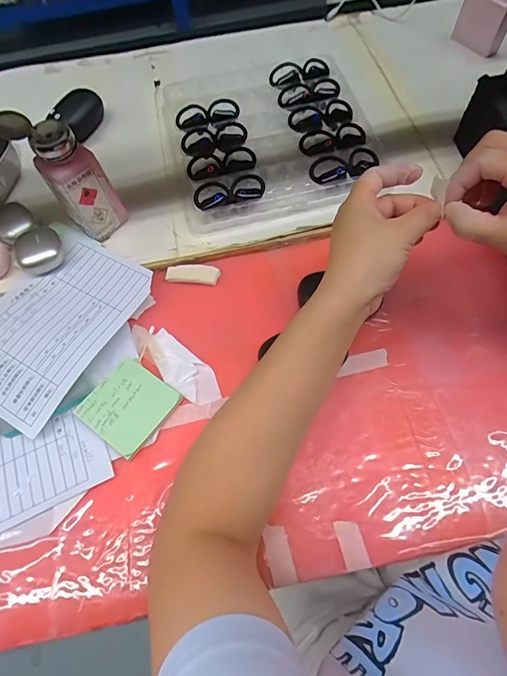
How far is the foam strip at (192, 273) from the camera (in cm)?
45.5
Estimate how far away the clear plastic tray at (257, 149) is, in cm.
50.5
